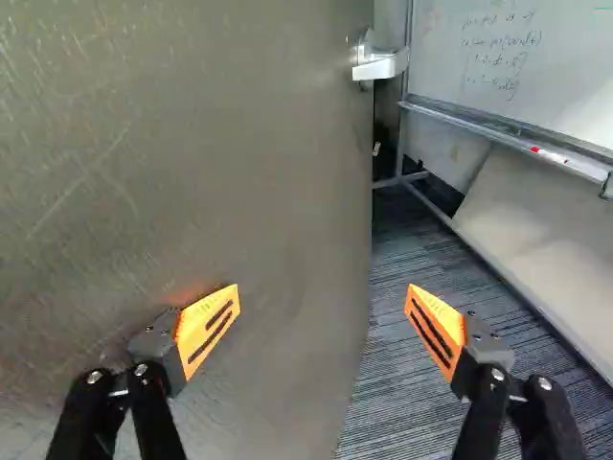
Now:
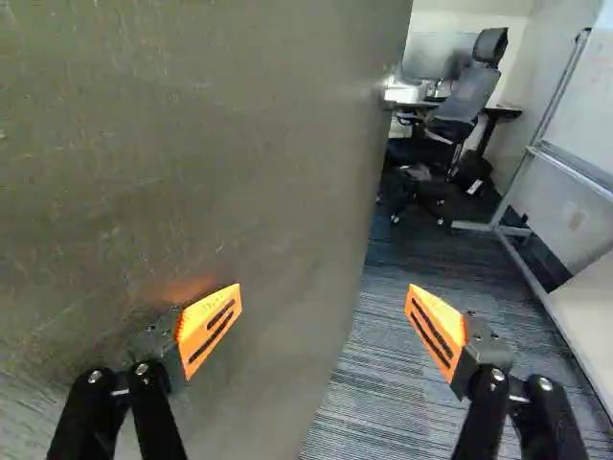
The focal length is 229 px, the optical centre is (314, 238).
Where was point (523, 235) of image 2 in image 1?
[423, 177]
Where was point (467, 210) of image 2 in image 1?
[377, 170]
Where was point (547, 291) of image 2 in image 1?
[450, 217]
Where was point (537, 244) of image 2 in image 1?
[435, 181]
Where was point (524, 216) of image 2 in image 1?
[419, 161]
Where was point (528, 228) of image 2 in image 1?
[425, 170]
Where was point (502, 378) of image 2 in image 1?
on the gripper
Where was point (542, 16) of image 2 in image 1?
out of view
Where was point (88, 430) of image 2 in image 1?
on the gripper
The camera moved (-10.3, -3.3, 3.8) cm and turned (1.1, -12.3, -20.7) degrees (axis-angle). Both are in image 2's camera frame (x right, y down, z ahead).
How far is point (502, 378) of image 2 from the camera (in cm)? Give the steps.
Match in image 1: it moves with the camera, so can't triangulate
Depth ≈ 10.2 cm
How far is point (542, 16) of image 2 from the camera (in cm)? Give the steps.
Match in image 1: out of view, so can't triangulate
Depth ≈ 175.7 cm
